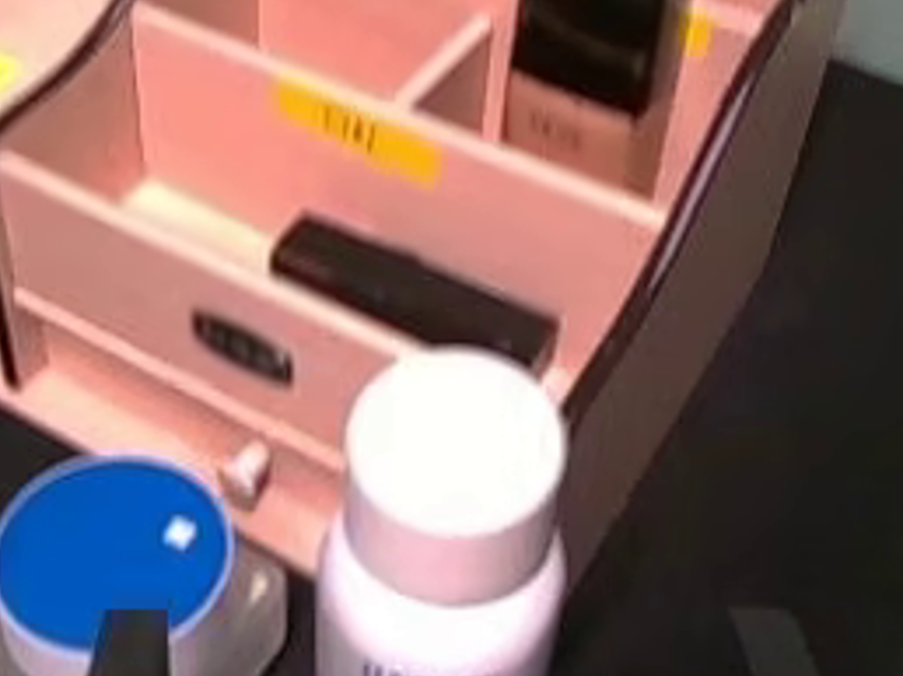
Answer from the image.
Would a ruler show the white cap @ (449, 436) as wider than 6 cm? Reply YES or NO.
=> NO
